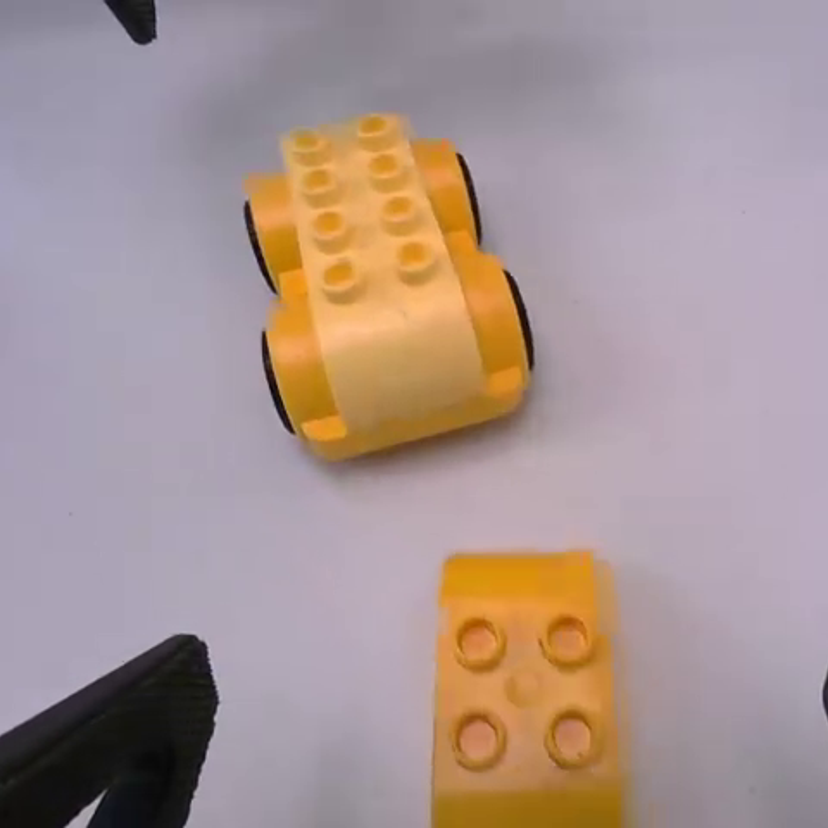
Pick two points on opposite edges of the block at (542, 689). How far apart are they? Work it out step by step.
Actual size ≈ 3.1 cm
Edges: (435, 689), (613, 689)
Size in the image = 613 - 435 = 178 px
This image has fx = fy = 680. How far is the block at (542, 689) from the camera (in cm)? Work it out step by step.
Distance from the camera = focal length · actual size / size in the image = 680 · 3.1 / 178 = 11.8 cm
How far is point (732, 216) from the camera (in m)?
0.21
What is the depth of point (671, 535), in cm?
15.5
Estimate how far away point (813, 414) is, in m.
0.17
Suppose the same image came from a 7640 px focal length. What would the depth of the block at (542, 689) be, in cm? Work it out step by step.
Distance from the camera = focal length · actual size / size in the image = 7640 · 3.1 / 178 = 133.1 cm
